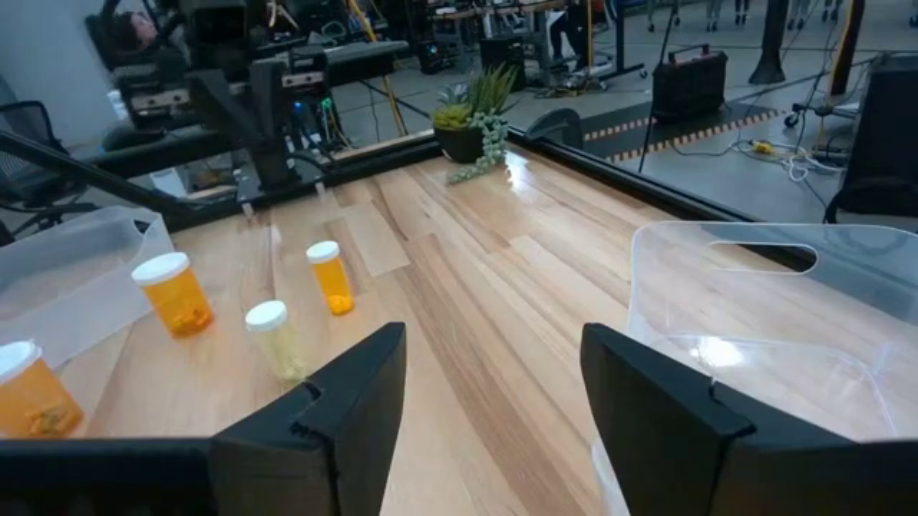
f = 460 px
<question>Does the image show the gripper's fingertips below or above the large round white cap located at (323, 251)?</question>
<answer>Below.</answer>
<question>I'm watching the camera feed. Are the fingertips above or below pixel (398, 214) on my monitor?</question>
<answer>Below.</answer>
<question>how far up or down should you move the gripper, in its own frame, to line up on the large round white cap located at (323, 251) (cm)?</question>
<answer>Down by 6.9 cm.</answer>
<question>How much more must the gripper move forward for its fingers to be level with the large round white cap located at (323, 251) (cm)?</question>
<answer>26.0 cm.</answer>
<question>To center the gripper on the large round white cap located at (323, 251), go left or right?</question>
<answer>Left.</answer>
